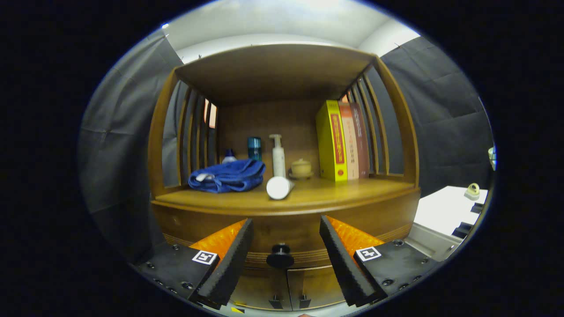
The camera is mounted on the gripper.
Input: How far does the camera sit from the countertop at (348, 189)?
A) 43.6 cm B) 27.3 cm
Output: B)
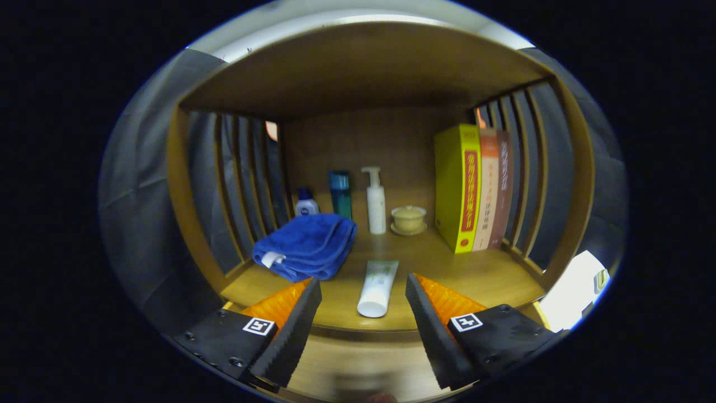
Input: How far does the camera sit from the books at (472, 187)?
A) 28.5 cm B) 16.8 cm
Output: A)
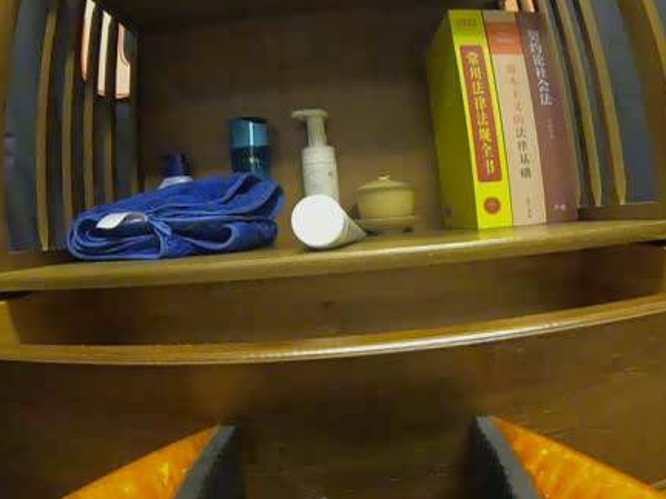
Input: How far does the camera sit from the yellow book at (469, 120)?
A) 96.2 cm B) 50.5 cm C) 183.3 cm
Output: B)
